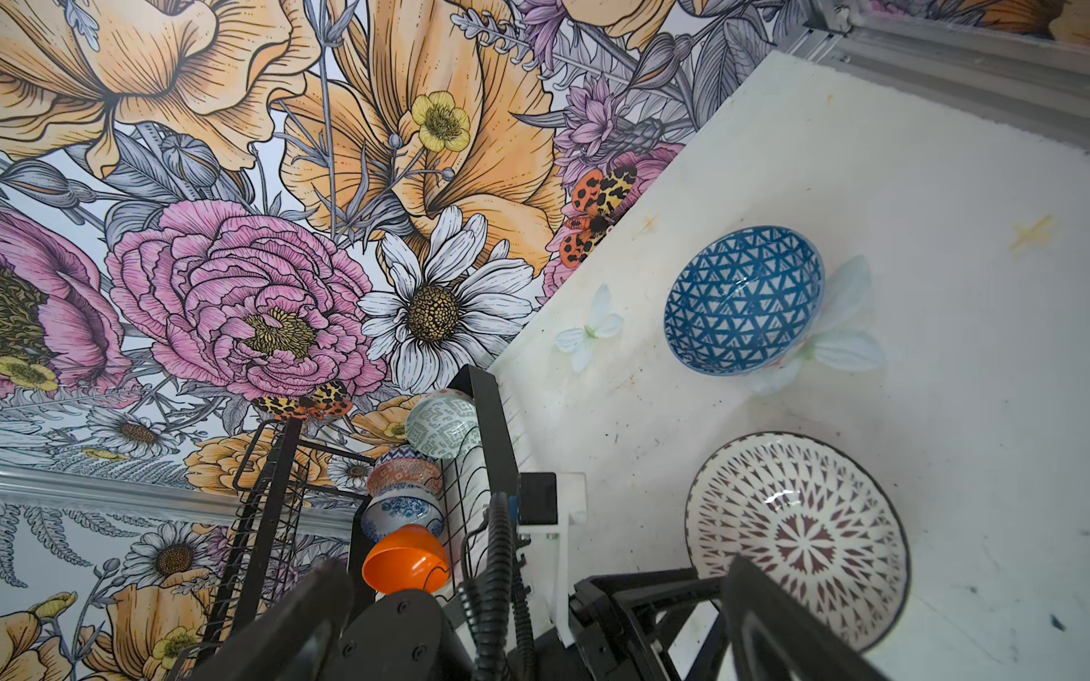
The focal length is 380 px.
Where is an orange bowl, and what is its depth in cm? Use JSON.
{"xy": [406, 561], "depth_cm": 53.1}
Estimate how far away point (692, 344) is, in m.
0.337
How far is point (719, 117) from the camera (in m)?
0.455
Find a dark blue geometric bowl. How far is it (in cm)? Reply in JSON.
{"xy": [743, 301], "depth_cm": 33.9}
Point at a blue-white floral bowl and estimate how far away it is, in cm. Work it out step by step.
Location: (406, 504)
Edges: (363, 514), (439, 509)
Apparent size = √((439 - 363)² + (514 - 509)²) = 76 px
Physical size ≈ 10.7 cm
Depth = focal length × physical size / apparent size = 380 × 10.7 / 76 = 53.5 cm
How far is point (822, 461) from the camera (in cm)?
23.5
